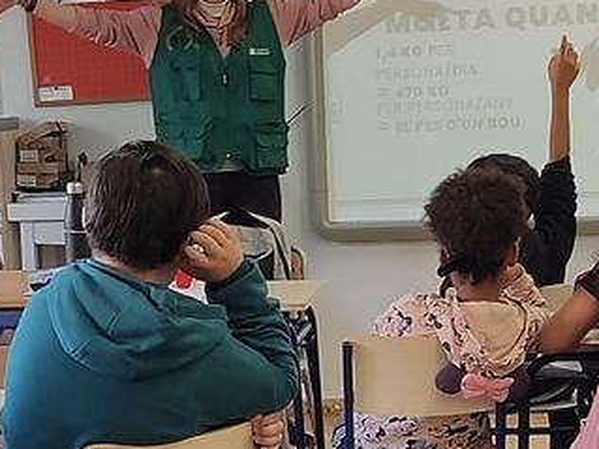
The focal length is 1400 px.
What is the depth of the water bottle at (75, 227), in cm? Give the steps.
Opposite edges: (74, 181), (77, 260)
Actual size ≈ 23.5 cm
Size in pixels = √((77 − 74)² + (260 − 181)²) = 79 px
Depth = focal length × actual size ÷ size in pixels = 1400 × 23.5 ÷ 79 = 416.5 cm
